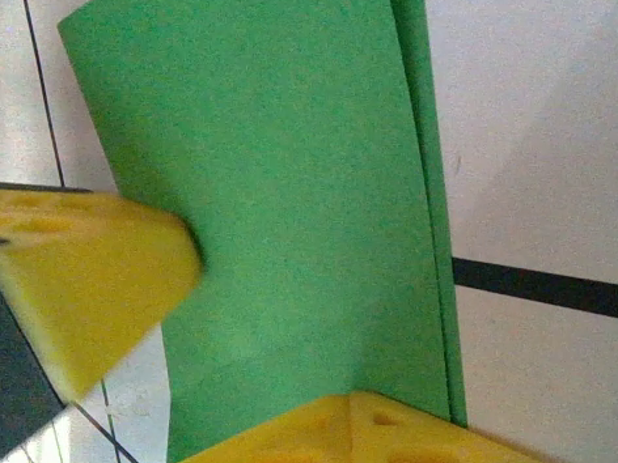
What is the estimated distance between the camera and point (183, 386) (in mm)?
126

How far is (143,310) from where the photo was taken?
0.103 meters

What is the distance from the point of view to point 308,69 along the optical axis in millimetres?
71

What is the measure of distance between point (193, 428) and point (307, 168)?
82mm

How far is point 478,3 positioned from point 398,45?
11 mm

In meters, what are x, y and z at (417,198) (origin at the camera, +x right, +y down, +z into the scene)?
(0.013, -0.004, 0.062)

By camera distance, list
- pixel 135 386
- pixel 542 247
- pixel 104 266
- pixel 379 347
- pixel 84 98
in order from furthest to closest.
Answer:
1. pixel 135 386
2. pixel 84 98
3. pixel 104 266
4. pixel 379 347
5. pixel 542 247

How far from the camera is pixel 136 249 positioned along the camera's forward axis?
0.334 ft

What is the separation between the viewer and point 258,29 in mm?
76

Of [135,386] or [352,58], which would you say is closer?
[352,58]

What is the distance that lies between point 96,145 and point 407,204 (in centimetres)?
9.4

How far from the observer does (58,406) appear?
9.6 cm

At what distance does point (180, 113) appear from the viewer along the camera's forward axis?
98 millimetres

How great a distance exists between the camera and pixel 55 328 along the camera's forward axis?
0.095m

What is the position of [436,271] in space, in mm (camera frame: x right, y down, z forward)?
(16, 5, 63)

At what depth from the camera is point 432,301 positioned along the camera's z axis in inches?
2.52

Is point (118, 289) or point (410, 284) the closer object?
point (410, 284)

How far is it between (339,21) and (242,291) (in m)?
0.052

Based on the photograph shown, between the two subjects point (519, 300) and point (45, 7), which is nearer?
point (519, 300)

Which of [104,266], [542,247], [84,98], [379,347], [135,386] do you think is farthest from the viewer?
[135,386]

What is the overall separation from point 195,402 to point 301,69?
8.5 cm

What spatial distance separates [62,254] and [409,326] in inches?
2.51

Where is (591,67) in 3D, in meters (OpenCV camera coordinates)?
(0.025, -0.015, 0.044)
